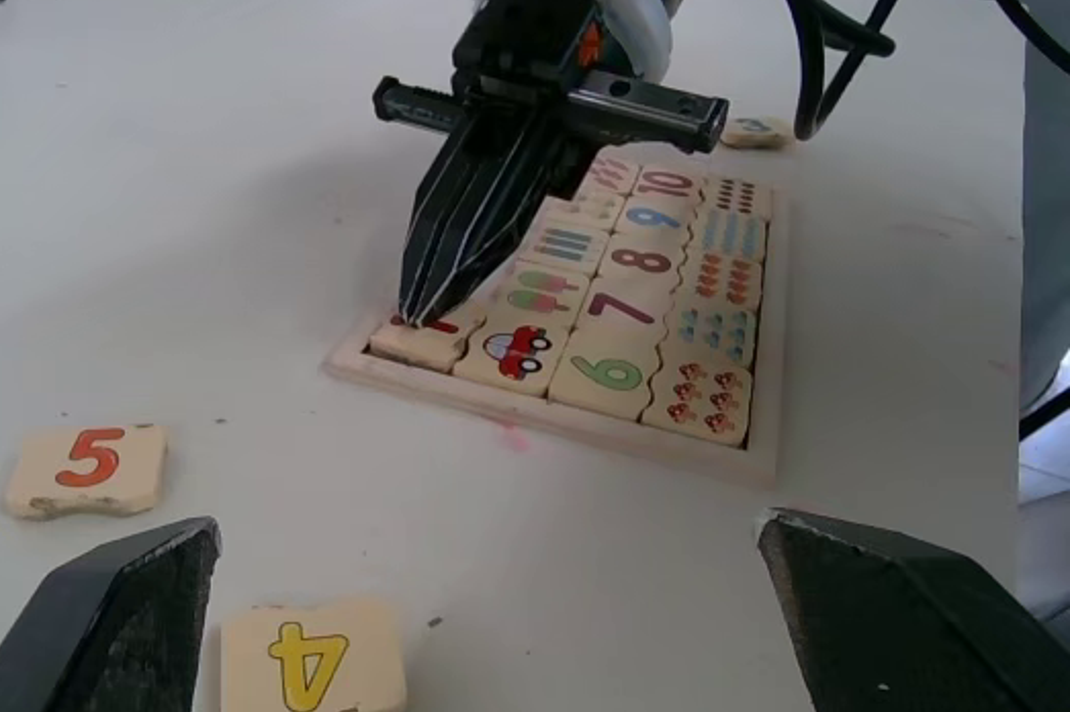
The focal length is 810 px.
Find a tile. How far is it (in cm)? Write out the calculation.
Location: (299, 668)
Edges: (221, 676), (400, 657)
Apparent span = sqrt((400 - 221)^2 + (676 - 657)^2) = 180 px
Real span: about 3.5 cm
Depth = focal length * real span / apparent span = 810 * 3.5 / 180 = 15.8 cm
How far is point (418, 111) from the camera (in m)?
0.265
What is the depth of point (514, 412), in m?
0.224
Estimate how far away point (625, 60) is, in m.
0.241
